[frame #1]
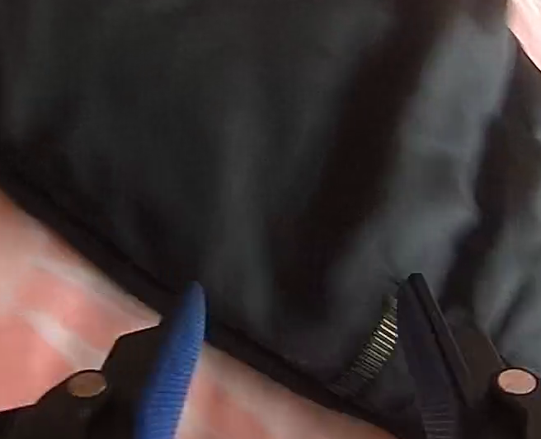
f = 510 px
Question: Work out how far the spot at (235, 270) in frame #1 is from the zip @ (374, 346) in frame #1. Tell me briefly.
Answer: About 5.0 centimetres apart.

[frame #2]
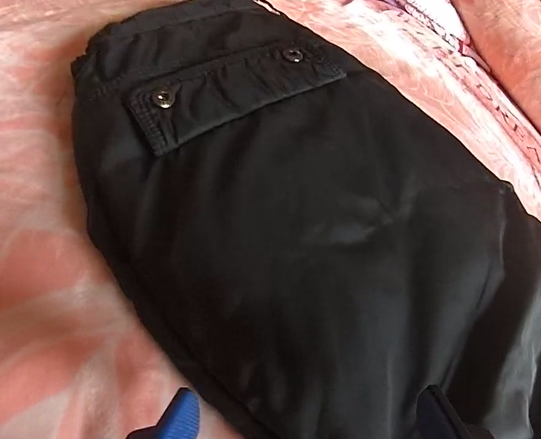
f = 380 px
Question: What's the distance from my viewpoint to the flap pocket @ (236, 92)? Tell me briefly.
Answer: 18.2 centimetres.

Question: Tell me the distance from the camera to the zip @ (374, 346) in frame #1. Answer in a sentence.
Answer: I'd estimate 15.6 centimetres.

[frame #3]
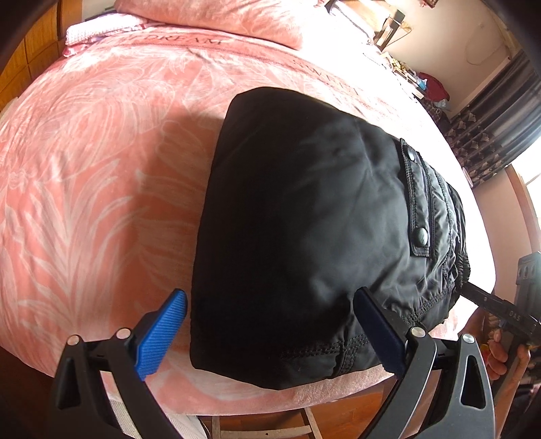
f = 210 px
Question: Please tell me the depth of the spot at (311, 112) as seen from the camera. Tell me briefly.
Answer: Estimated at 14.7 centimetres.

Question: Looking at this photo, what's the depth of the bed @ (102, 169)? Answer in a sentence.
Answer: I'd estimate 15.2 centimetres.

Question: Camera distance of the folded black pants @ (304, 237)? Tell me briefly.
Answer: Depth: 11.3 centimetres.

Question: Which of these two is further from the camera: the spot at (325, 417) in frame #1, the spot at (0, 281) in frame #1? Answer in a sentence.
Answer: The spot at (325, 417) in frame #1 is the more distant one.

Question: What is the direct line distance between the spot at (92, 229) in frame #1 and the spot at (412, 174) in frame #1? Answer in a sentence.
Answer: It's about 11.2 centimetres.

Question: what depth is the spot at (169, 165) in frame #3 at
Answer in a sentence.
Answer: I'd say 17.9 centimetres.

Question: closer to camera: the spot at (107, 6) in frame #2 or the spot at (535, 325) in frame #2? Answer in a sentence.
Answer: The spot at (535, 325) in frame #2 is nearer.

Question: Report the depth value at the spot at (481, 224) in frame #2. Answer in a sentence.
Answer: It's about 18.5 centimetres away.

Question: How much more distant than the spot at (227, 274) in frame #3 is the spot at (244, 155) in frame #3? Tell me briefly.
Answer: Around 2.2 centimetres deeper.

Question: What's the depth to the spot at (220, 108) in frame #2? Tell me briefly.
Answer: 17.4 centimetres from the camera.

